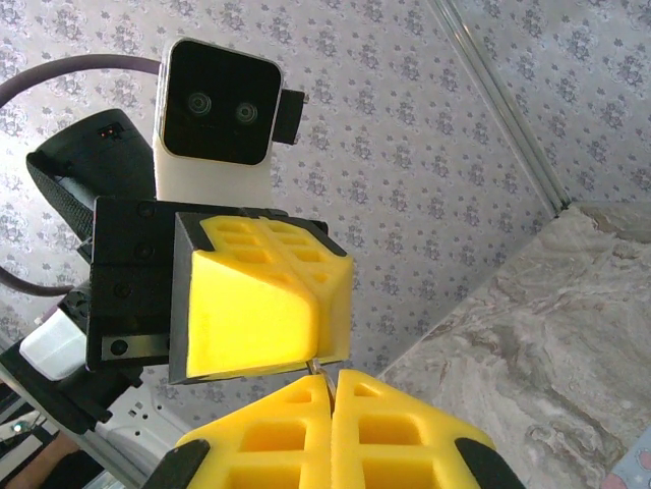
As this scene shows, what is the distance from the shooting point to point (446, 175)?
80.2 cm

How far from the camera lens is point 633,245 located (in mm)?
613

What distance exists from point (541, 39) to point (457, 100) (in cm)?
17.8

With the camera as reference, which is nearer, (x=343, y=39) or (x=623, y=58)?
(x=623, y=58)

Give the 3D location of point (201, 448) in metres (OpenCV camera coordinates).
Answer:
(-0.020, 0.032, 0.062)

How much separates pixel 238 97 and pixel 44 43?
2.188 ft

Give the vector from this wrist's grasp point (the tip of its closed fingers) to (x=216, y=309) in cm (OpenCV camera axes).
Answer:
(-3.0, -1.8, 1.1)

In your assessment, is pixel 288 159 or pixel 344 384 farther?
pixel 288 159

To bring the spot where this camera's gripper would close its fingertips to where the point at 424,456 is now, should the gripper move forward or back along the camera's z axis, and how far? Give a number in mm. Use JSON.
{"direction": "back", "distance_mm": 34}

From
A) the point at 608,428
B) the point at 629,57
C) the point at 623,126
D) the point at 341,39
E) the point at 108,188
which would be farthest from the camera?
the point at 341,39

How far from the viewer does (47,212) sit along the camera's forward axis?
639 millimetres

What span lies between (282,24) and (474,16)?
1.170 feet

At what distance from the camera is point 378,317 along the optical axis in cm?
80.5

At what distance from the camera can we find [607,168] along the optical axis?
2.271ft

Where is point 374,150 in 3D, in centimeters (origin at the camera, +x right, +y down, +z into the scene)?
(9.1, -17.9, 76.3)

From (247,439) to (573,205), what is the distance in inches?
35.67

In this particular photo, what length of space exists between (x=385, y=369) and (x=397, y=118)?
0.503 meters

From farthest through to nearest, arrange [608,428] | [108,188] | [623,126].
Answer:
[623,126], [608,428], [108,188]

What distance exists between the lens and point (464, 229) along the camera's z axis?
2.705ft

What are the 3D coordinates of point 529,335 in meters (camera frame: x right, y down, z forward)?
(0.306, 0.139, 0.599)

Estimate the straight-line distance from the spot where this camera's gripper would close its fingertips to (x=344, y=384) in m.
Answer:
0.011

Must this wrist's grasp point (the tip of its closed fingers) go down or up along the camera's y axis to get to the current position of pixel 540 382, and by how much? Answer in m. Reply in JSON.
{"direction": "down", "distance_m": 0.148}

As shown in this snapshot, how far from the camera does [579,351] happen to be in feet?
1.713

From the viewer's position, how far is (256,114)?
0.168m

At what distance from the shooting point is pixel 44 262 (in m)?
0.647

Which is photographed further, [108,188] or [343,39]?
[343,39]

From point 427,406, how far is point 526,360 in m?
0.576
